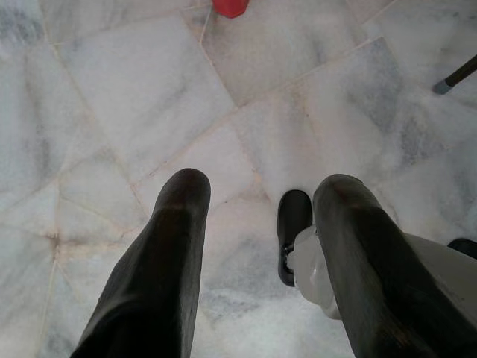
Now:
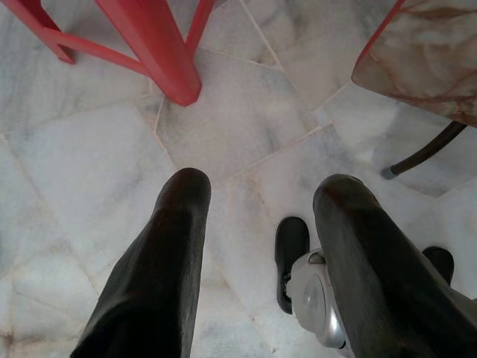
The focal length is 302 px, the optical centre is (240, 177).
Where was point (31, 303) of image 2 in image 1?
[76, 208]
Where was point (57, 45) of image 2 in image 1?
out of view
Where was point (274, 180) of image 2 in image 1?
[320, 94]
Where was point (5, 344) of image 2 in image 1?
[52, 245]
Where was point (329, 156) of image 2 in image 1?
[377, 71]
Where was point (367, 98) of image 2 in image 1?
[422, 11]
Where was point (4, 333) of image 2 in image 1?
[50, 234]
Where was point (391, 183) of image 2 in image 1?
[443, 99]
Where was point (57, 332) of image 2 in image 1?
[99, 236]
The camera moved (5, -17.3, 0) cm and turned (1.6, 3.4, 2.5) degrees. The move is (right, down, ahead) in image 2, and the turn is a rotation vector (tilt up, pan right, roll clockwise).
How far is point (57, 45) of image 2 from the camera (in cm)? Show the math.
Same point in image 1: out of view, so can't triangulate
Depth by eye ≈ 59.9 cm
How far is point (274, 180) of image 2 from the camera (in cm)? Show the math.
Same point in image 1: (320, 94)
Lens distortion: small
Corrected for the turn = (320, 94) rotated by (-1.6, -3.4, -2.5) degrees = (297, 101)
Parallax in y = 101 - 180 = -79 px
Pixels from centre = 101 - 177 = -76 px
Depth = (focal length × move down - pixels from centre × move ahead) / parallax = (302 × (-17.3) - (-76) × 0) / (-79) = (-5224.6 - 0) / (-79) = -5224.6 / (-79) = 66.1 cm
